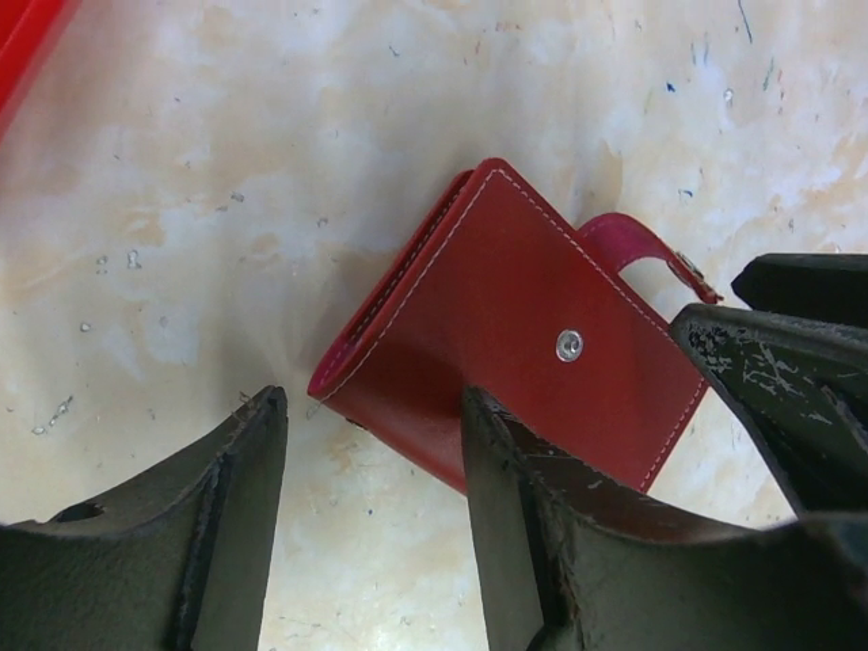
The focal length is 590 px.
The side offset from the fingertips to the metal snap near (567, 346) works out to 0.054m right.
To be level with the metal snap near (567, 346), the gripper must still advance 0.018m.
